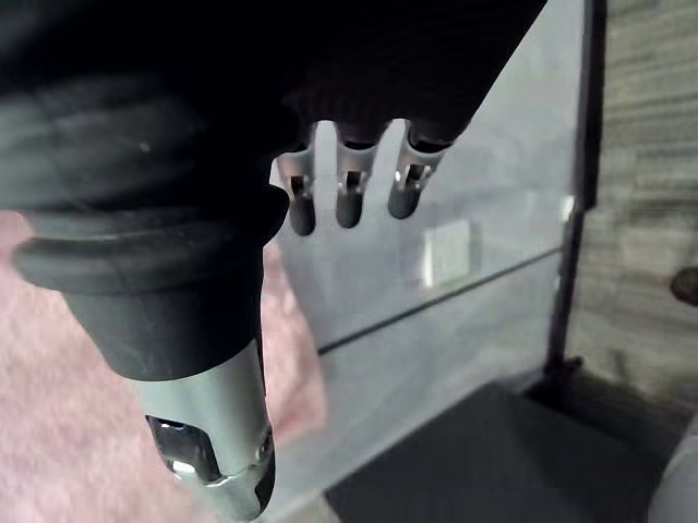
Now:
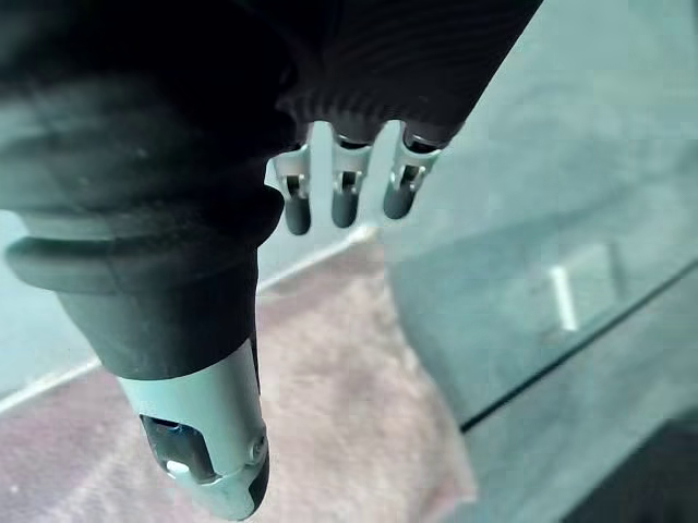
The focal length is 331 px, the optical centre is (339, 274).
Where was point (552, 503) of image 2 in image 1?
[387, 429]
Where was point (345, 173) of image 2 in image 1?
on the gripper
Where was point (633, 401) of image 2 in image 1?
[467, 356]
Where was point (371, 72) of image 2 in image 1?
on the gripper
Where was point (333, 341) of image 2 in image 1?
hidden
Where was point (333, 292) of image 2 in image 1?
hidden
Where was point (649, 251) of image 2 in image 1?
[504, 236]
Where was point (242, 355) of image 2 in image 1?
on the gripper
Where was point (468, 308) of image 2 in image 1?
[347, 246]
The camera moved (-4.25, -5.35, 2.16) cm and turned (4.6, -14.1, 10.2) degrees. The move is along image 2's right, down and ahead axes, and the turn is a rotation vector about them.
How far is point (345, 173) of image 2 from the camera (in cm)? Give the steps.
Match in image 1: it moves with the camera, so can't triangulate
Estimated depth ≈ 15.0 cm
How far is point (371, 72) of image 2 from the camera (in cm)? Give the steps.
Match in image 1: it moves with the camera, so can't triangulate
Estimated depth ≈ 6.8 cm
